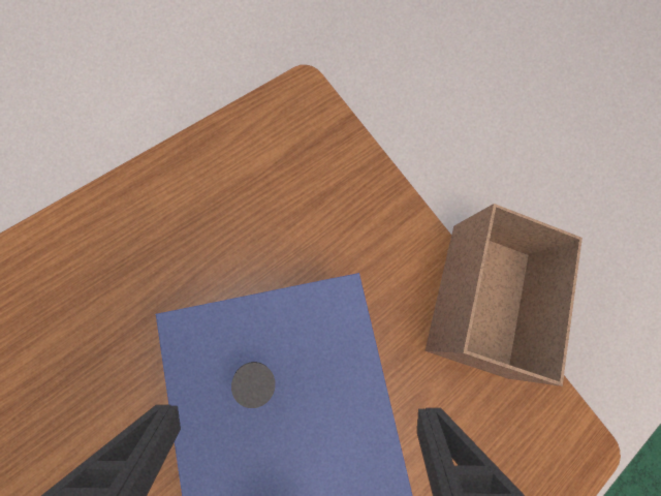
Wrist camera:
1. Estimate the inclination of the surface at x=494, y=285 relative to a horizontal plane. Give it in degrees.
0
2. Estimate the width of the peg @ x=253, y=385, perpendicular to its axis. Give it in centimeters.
2
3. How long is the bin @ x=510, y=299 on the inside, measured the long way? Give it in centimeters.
8
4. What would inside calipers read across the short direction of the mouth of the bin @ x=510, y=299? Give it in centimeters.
6
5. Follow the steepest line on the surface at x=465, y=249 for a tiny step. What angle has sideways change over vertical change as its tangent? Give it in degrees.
0
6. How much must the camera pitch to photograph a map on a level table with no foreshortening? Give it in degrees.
17
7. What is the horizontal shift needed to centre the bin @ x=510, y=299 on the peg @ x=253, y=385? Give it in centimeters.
15
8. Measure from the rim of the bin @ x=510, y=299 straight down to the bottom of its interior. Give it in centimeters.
5
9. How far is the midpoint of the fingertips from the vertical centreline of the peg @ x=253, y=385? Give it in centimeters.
1
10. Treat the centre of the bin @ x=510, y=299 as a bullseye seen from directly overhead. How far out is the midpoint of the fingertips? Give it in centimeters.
14
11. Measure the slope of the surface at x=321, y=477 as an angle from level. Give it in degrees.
0
